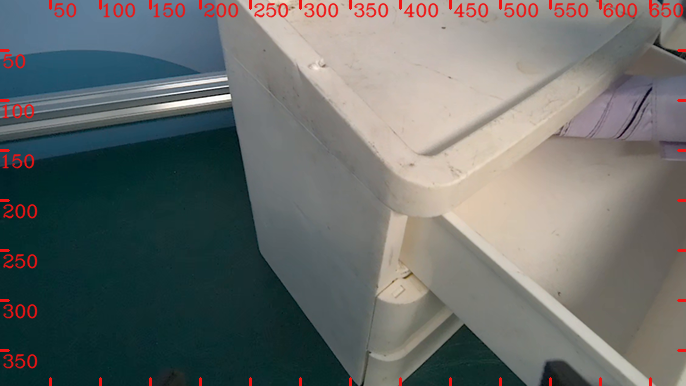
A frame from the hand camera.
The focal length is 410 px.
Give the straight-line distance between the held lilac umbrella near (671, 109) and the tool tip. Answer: 23.4 cm.
